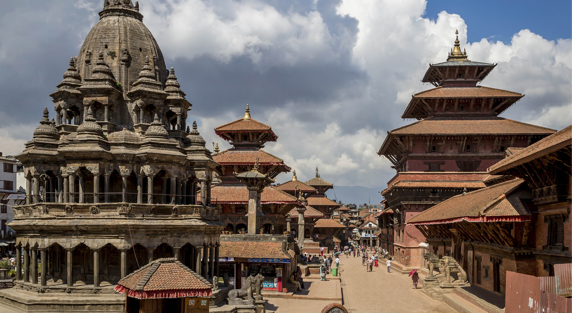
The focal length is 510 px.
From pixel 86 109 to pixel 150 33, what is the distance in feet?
24.6

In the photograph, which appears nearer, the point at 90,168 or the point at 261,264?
the point at 90,168

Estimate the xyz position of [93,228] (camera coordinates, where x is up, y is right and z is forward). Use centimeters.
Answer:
(-383, -1030, 2750)

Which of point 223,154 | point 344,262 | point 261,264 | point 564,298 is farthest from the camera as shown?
point 344,262

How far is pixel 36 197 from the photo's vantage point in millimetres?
30156

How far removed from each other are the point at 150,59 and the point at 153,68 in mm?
980

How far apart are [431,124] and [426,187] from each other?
8062mm

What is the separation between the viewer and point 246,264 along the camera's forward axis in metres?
35.6

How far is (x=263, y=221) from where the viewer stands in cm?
5322

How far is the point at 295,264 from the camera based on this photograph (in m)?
42.3

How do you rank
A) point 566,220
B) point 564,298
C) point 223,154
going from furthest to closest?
point 223,154
point 566,220
point 564,298

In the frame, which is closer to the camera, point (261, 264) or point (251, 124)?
point (261, 264)

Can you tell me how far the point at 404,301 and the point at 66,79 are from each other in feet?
89.3

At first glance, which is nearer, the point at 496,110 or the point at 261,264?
the point at 261,264

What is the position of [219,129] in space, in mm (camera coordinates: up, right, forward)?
(2787, -6892, 53156)

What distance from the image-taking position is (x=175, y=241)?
29.2m

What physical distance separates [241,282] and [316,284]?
945 centimetres

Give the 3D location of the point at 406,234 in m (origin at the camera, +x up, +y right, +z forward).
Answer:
(-8.70, 13.44, 57.53)

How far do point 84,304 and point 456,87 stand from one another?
4996 centimetres

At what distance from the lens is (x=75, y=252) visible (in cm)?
2998

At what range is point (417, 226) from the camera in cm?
4619

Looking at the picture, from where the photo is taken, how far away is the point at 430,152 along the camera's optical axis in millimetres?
58250

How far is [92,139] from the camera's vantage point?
29266 mm
